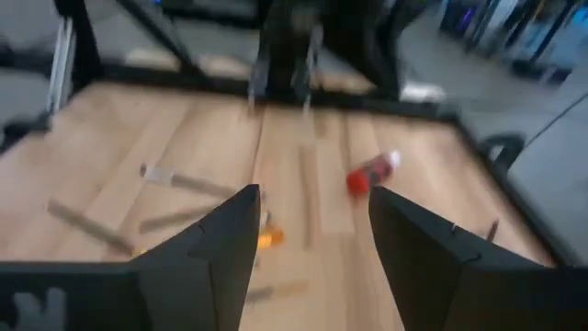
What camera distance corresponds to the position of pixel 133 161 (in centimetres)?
41.2

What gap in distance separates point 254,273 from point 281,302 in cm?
4.1

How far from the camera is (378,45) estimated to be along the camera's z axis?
0.910 ft

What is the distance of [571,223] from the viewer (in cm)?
166.6

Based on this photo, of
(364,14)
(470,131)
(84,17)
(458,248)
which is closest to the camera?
(458,248)

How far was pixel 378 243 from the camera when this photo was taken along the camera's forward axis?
0.097 metres

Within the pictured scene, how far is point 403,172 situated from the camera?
0.468 metres

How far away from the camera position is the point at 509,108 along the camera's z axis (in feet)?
9.054

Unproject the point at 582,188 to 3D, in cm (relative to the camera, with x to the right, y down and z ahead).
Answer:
(191.5, 14.4, 194.2)

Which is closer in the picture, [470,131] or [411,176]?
[411,176]

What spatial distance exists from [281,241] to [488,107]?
121.67 inches

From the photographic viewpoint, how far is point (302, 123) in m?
0.540

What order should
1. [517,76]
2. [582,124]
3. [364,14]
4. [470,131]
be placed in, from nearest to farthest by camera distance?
[364,14] → [470,131] → [582,124] → [517,76]

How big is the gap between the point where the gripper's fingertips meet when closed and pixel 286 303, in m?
0.213

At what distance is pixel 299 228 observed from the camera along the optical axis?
36.0 centimetres

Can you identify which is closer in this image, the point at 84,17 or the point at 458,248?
the point at 458,248

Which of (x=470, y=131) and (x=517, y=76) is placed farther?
(x=517, y=76)

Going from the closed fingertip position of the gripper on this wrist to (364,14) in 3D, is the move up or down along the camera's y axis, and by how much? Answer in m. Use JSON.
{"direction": "up", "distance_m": 0.152}

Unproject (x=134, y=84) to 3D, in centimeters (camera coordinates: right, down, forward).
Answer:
(-30.1, -15.9, 56.7)

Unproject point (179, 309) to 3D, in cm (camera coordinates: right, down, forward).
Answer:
(-1.8, 2.3, 4.7)

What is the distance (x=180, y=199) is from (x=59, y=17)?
39.8 cm

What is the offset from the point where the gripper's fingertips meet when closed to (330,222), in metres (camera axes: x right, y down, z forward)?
(0.038, 0.050, 0.265)

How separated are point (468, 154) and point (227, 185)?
42.7cm

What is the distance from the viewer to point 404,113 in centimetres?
60.2

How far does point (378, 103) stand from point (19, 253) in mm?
589

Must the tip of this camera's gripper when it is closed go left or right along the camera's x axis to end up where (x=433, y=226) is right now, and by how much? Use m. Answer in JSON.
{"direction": "right", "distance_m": 0.025}

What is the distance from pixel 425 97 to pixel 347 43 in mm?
461
